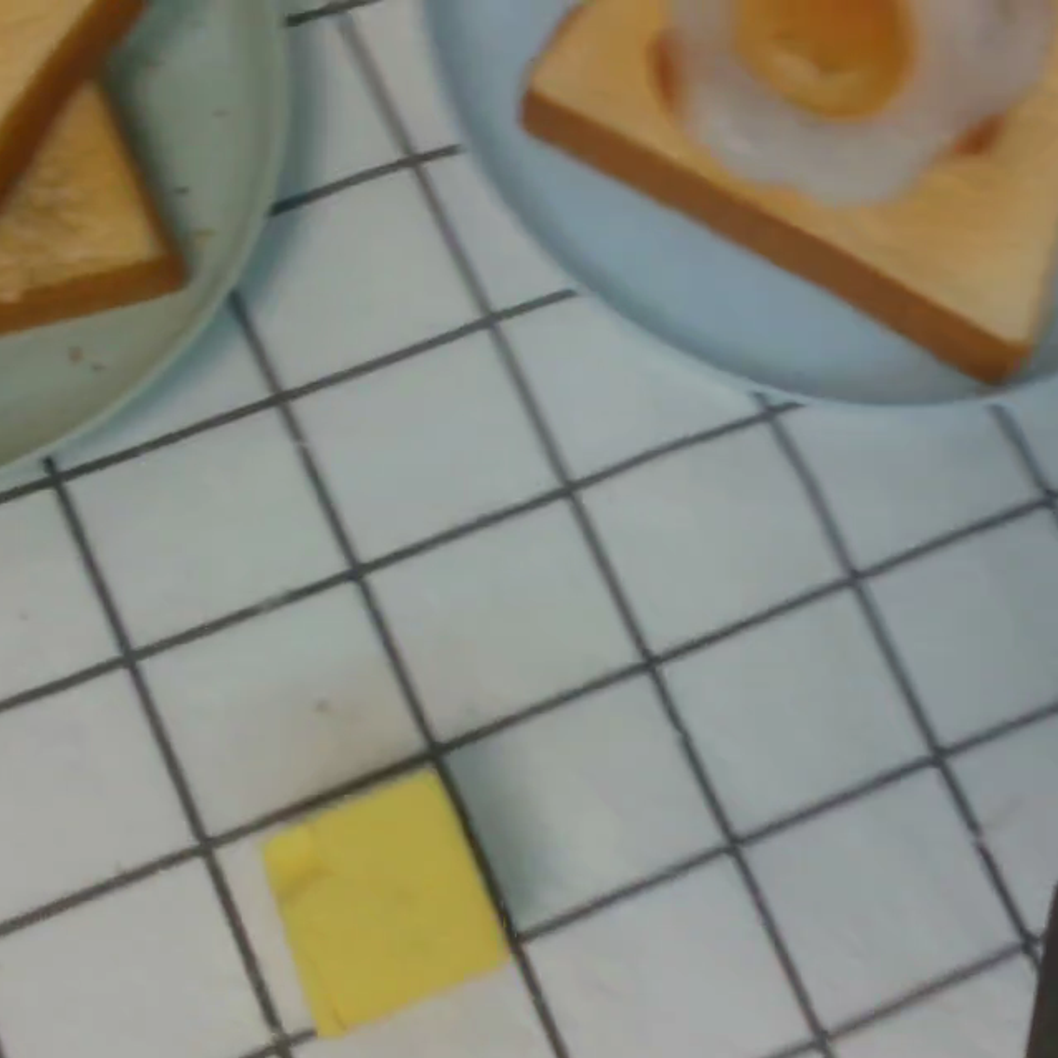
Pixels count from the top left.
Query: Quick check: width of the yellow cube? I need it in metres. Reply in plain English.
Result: Best guess: 0.034 m.
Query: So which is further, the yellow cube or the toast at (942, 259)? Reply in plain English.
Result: It's the toast.
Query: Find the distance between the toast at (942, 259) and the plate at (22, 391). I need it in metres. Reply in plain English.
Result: That's roughly 0.191 m.
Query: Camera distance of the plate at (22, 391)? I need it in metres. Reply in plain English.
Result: That's 0.303 m.
